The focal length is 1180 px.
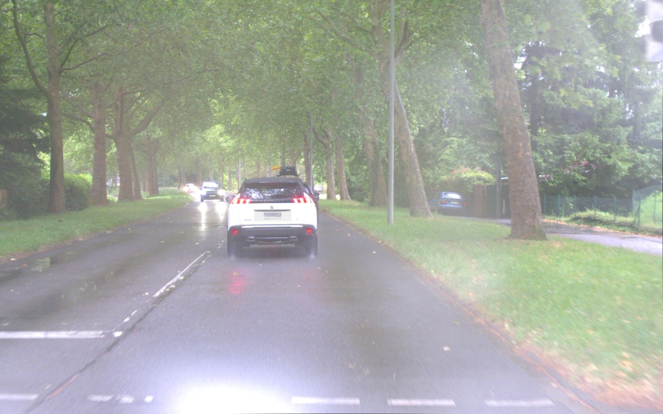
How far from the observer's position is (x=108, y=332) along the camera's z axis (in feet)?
37.7

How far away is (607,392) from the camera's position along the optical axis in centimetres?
821

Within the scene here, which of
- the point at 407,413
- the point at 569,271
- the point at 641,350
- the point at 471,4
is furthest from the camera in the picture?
the point at 471,4

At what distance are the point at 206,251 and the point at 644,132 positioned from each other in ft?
118

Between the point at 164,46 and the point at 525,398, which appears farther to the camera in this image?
the point at 164,46

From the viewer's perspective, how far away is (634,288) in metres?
14.2

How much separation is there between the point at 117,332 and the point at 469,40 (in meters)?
31.5

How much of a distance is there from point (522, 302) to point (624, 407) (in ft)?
16.3

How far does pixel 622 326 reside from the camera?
1055 centimetres

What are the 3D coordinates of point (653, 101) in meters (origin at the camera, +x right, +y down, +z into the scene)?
(14.42, -4.48, 52.68)

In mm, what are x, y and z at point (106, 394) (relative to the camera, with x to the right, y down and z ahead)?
(-1572, 1347, 8359)

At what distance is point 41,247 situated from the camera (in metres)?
24.8

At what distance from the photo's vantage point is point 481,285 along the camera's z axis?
1541 centimetres

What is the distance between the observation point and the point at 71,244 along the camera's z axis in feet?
85.3

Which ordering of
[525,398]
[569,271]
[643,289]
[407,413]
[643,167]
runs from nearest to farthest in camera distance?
[407,413] < [525,398] < [643,289] < [569,271] < [643,167]

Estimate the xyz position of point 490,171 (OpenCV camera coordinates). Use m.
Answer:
(8.97, -1.73, 65.96)

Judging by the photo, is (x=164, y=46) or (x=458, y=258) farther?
(x=164, y=46)

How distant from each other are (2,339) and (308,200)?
38.0 ft

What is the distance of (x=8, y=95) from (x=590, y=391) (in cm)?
3961

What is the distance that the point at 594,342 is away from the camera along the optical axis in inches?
376

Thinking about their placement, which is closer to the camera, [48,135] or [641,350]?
[641,350]

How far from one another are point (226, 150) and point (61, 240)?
6.95 m

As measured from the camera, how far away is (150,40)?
157 feet
